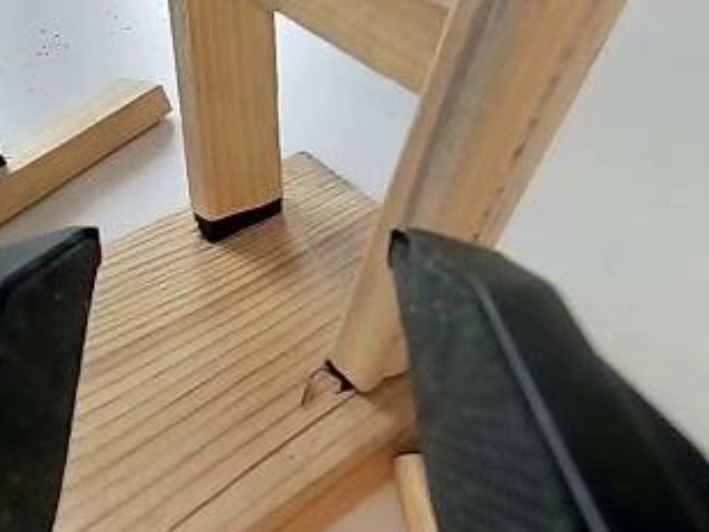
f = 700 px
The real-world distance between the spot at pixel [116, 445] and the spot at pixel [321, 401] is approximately 61mm.
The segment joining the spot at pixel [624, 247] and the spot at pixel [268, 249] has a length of 142mm.
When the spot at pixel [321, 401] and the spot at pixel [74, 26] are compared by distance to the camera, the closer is the spot at pixel [321, 401].
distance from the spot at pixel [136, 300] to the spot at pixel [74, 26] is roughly 291mm
